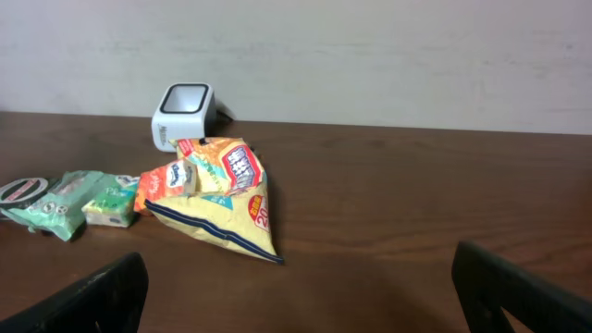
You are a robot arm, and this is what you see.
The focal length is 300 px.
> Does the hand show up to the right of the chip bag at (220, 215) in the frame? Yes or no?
yes
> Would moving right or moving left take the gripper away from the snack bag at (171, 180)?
right
